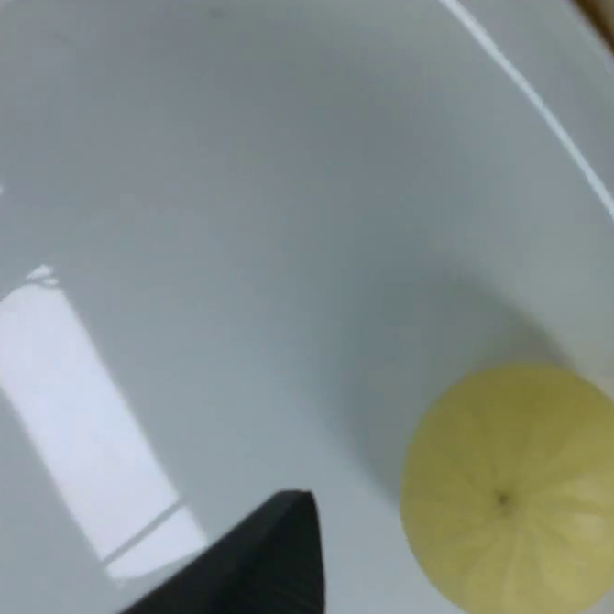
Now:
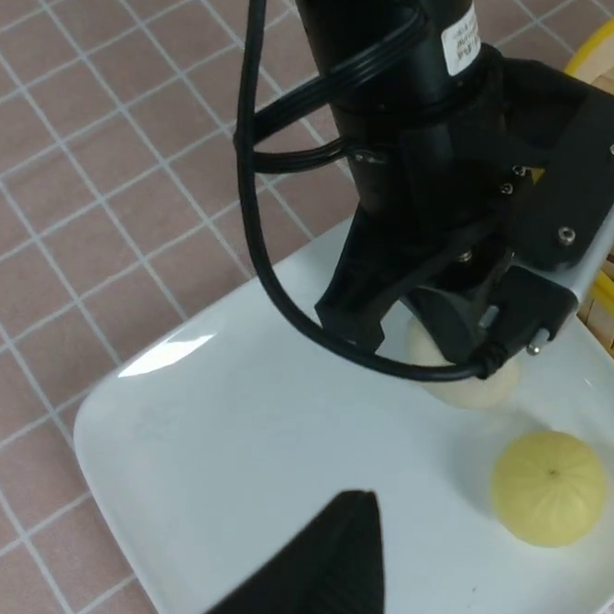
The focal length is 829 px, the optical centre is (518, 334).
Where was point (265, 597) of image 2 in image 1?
on the gripper
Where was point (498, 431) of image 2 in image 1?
[450, 330]
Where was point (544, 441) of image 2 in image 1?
[517, 388]
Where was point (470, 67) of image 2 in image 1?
moved
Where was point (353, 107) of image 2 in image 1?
moved
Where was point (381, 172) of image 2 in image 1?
out of view
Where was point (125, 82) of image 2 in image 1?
out of view
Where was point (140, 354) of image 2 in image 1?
out of view
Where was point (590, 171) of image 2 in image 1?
moved
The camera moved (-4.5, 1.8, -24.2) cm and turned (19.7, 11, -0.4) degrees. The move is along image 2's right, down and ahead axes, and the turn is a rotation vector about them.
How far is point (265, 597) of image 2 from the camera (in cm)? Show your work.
Same point in image 1: it moves with the camera, so can't triangulate
Estimated depth: about 8.6 cm
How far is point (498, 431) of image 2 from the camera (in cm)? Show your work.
Same point in image 1: (450, 330)
Lens distortion: small
With the camera's turn undone = (450, 330) rotated by (-19.7, -11, 0.4) degrees = (273, 632)
Shift in x = 273 - 498 = -225 px
Pixels from centre = 273 - 518 = -245 px
Depth = (focal length * move right - pixels from centre * move ahead) / shift = (829 * (-4.5) - (-245) * (-24.2)) / (-225) = (-3730.5 - 5929) / (-225) = -9659.5 / (-225) = 42.9 cm
